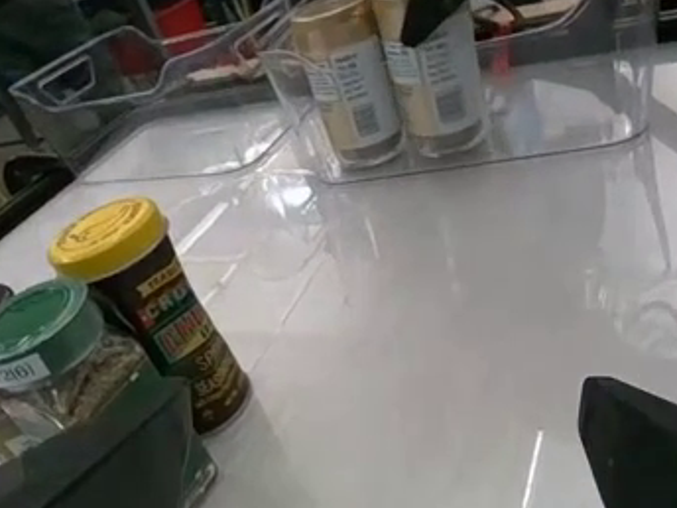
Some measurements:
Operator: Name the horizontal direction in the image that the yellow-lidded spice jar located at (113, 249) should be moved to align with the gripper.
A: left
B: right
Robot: B
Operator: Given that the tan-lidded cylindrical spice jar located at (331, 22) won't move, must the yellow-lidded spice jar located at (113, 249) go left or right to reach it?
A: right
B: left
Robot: A
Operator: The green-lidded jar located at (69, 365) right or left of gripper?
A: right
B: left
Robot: B
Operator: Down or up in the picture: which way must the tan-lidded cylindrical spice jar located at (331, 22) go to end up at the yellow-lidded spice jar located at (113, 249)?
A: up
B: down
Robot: B
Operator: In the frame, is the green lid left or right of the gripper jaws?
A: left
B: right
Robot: A
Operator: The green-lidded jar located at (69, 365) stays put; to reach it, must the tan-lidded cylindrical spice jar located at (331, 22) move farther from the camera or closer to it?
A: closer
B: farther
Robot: A
